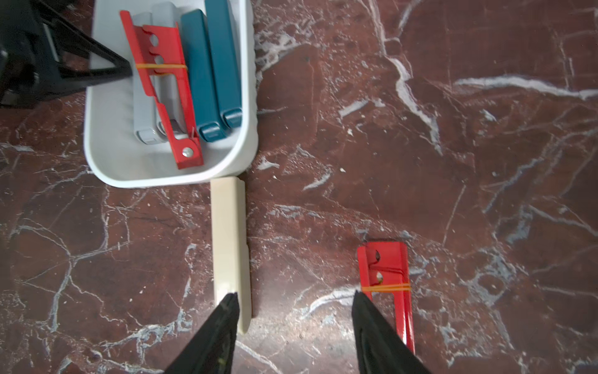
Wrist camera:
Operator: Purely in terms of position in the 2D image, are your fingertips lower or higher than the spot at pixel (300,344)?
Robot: higher
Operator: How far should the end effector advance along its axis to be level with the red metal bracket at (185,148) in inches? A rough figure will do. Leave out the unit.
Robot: 6
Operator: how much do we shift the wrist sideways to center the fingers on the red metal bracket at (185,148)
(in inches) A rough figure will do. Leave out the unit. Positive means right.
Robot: -5
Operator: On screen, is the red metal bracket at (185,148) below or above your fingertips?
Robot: above
